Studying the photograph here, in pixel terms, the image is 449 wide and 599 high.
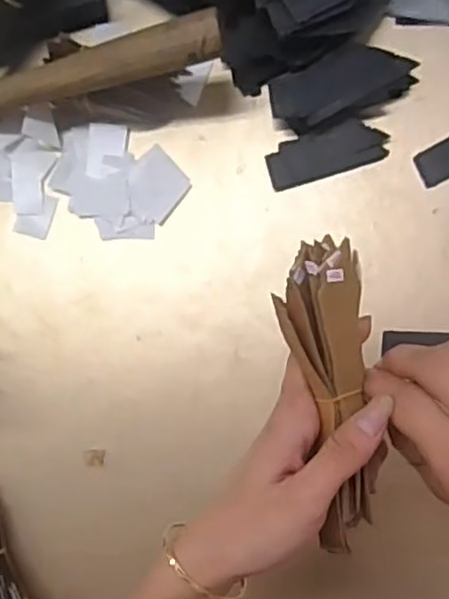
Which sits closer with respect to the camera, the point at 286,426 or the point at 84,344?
the point at 286,426

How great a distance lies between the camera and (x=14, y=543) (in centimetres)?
43.6

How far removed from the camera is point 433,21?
44.0 centimetres

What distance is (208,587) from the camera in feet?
0.91

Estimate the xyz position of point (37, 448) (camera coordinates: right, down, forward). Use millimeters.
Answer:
(-131, 105, 440)

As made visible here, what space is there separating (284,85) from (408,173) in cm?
9.5

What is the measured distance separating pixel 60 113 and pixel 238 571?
0.33 m

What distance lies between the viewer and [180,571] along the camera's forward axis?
0.28 metres

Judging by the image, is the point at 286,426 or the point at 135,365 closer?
the point at 286,426

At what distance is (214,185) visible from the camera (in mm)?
450

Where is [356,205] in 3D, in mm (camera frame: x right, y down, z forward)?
(87, -57, 435)

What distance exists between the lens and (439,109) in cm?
43.4

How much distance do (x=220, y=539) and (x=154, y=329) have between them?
19.4 centimetres

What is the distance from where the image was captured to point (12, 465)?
44.3 centimetres

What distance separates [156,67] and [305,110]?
0.09m

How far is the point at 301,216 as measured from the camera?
438mm

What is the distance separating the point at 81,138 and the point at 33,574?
0.997 ft

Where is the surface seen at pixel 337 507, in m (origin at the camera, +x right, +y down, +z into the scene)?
(0.054, 0.099, 0.290)

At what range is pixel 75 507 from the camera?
0.43 metres

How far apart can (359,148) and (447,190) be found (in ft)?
0.20
